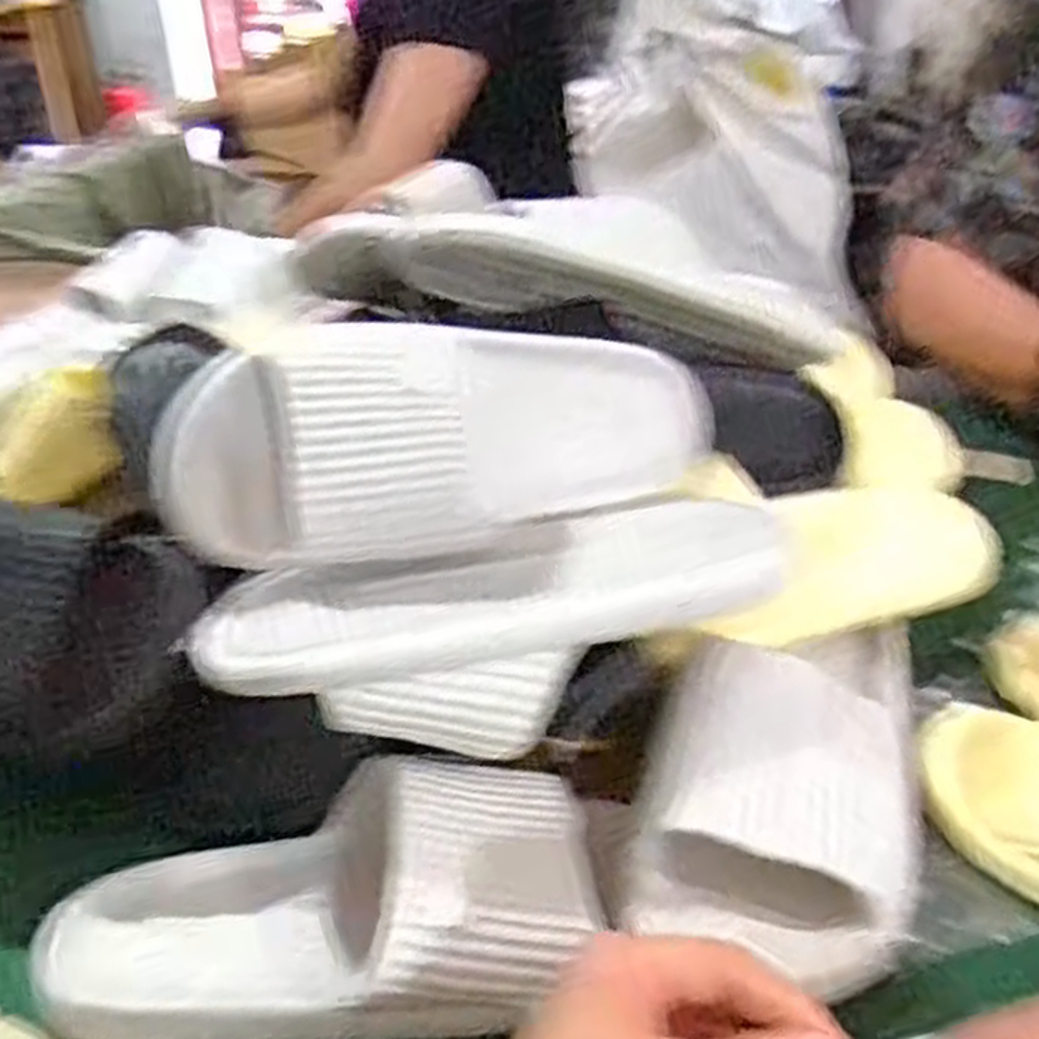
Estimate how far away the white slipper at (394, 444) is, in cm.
52.8
